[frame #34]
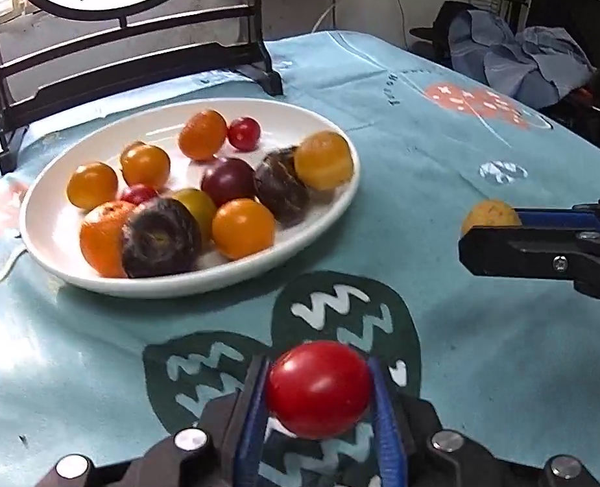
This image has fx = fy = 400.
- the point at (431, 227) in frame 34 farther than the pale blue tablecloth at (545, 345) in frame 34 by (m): 0.08
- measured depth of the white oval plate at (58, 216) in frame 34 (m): 0.27
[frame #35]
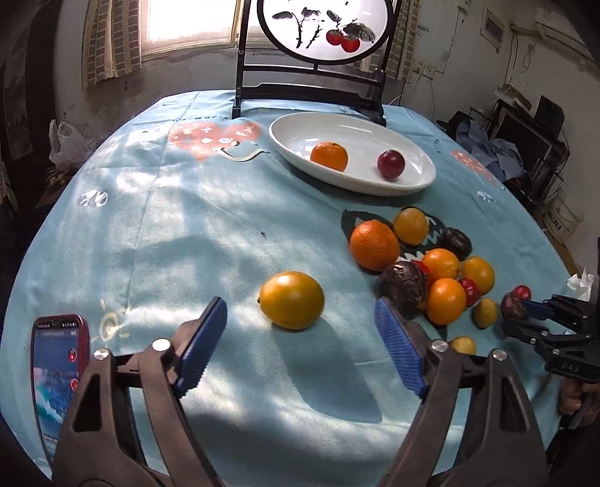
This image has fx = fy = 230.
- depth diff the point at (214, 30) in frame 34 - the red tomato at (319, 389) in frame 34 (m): 0.91
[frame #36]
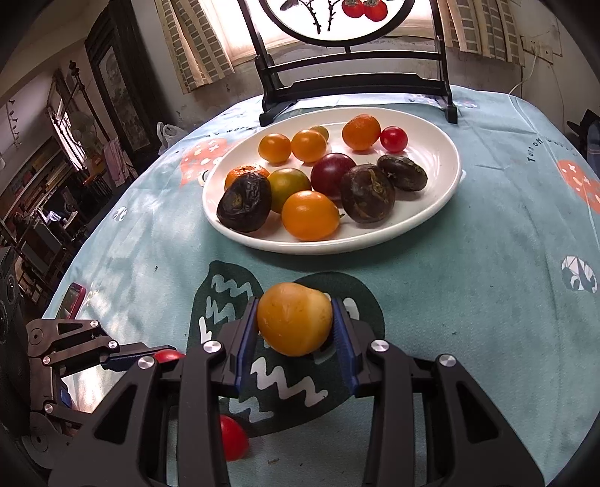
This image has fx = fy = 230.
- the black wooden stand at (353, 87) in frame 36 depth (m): 0.35
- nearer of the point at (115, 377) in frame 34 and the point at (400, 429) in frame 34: point at (400, 429) in frame 34
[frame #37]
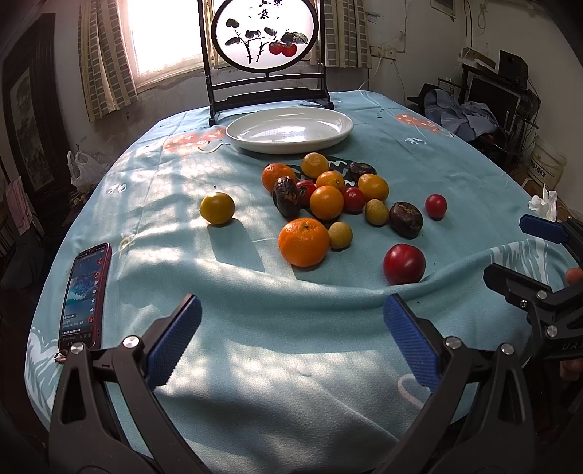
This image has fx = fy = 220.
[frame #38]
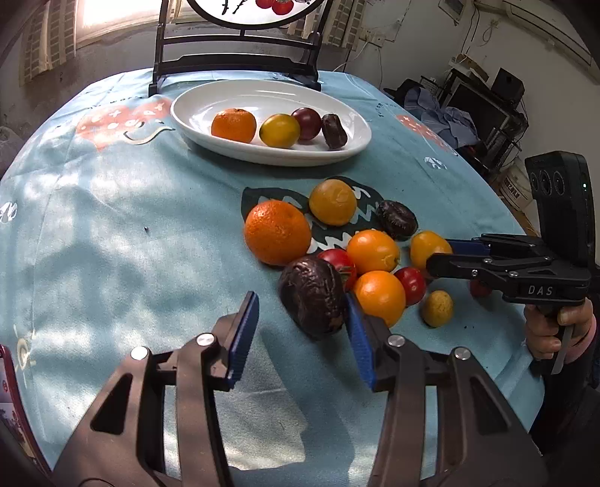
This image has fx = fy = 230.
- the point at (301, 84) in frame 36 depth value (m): 0.38
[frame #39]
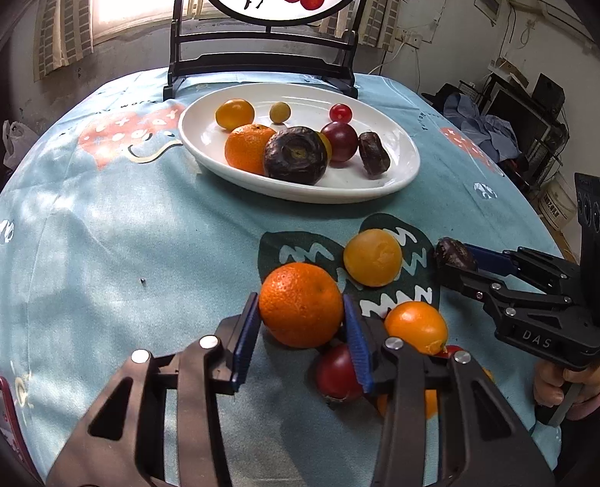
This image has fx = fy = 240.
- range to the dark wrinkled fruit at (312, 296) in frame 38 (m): 0.11
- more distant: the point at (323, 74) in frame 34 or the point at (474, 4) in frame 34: point at (474, 4) in frame 34
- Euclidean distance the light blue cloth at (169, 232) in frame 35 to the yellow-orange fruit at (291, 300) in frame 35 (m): 0.13
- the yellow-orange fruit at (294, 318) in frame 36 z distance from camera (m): 0.10
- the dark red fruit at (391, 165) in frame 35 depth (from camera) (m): 0.28
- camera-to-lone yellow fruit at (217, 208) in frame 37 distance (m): 0.24
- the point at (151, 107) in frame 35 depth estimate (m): 0.44
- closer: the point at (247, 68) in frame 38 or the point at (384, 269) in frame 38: point at (384, 269) in frame 38
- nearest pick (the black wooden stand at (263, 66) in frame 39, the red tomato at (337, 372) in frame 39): red tomato
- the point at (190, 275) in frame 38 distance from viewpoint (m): 0.13
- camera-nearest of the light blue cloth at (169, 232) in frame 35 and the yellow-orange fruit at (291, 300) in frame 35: yellow-orange fruit
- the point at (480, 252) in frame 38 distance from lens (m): 0.16
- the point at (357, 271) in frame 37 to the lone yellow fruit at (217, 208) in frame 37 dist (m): 0.16
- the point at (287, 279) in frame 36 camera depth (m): 0.16
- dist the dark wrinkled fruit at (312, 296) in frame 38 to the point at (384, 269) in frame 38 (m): 0.06
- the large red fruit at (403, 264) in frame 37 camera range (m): 0.17
